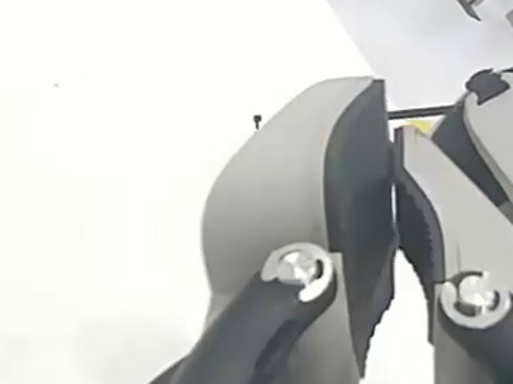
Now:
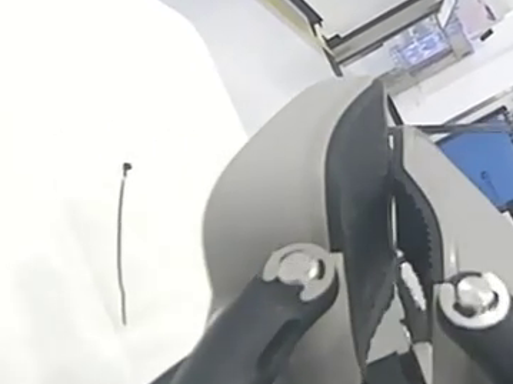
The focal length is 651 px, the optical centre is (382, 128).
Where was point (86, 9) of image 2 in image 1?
out of view
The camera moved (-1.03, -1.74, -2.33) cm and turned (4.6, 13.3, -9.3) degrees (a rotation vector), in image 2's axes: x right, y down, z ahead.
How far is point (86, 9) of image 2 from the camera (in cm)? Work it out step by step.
In image 1: out of view, so can't triangulate
Estimated depth ~ 54.9 cm
